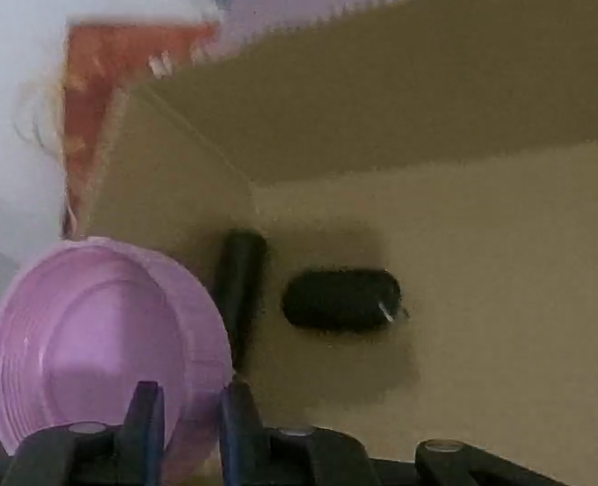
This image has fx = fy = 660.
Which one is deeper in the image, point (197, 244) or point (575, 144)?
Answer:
Point (197, 244) sits farther back.
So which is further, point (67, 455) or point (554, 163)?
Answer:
The farther one is point (554, 163).
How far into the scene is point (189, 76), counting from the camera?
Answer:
299 mm or so.
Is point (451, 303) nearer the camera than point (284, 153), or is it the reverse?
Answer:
point (451, 303)
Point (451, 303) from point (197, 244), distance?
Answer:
Just about 129 mm.
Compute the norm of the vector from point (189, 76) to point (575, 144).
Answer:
Looks like 179 mm.
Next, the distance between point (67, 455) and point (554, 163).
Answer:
I'd say 266 mm.
